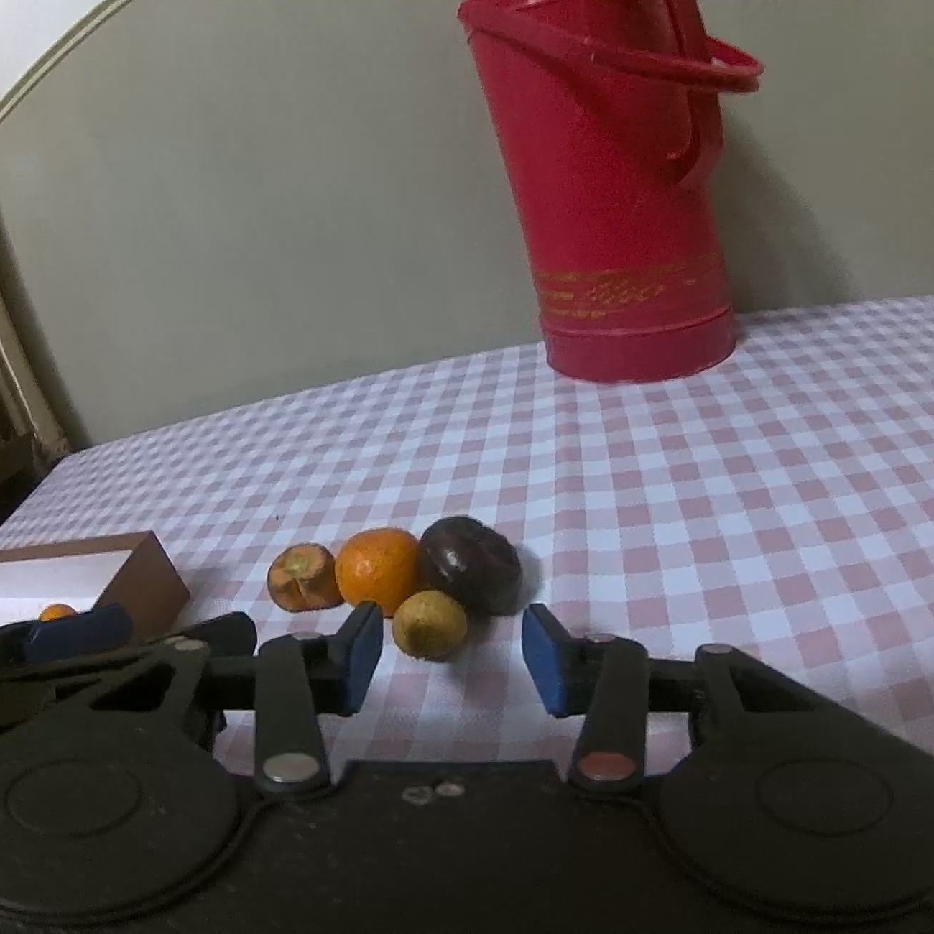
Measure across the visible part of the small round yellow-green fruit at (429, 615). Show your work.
True span ~ 2.5 cm
Edge pixels: (429, 590), (429, 660)
Span in pixels = 660 - 590 = 70 px
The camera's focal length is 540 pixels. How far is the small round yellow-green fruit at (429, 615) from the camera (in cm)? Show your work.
Depth = focal length * true span / span in pixels = 540 * 2.5 / 70 = 19.3 cm
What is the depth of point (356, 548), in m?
0.212
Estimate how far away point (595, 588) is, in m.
0.201
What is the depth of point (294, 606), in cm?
23.0
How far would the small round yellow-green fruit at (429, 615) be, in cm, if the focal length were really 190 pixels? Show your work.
Depth = focal length * true span / span in pixels = 190 * 2.5 / 70 = 6.8 cm
